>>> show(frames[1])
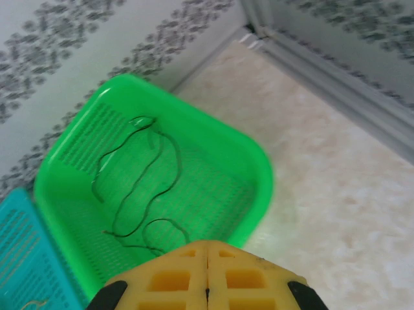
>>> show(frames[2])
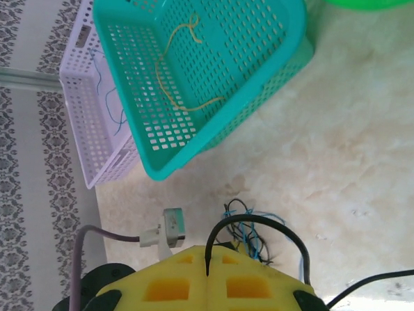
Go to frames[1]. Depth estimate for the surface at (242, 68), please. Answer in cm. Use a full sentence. Seen from the camera, the surface at (242, 68) lies at a depth of 46cm.
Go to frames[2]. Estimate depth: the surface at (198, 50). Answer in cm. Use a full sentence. The depth of the surface at (198, 50) is 42cm.
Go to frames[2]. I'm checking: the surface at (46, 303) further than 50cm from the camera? Yes
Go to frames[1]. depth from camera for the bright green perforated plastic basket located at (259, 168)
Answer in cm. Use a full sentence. From the lens, the bright green perforated plastic basket located at (259, 168) is about 27cm away.
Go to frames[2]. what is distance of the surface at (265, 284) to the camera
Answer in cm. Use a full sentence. The depth at the surface at (265, 284) is 7cm.
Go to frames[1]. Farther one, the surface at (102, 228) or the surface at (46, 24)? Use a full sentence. From the camera's viewpoint, the farther of the surface at (102, 228) and the surface at (46, 24) is the surface at (102, 228).
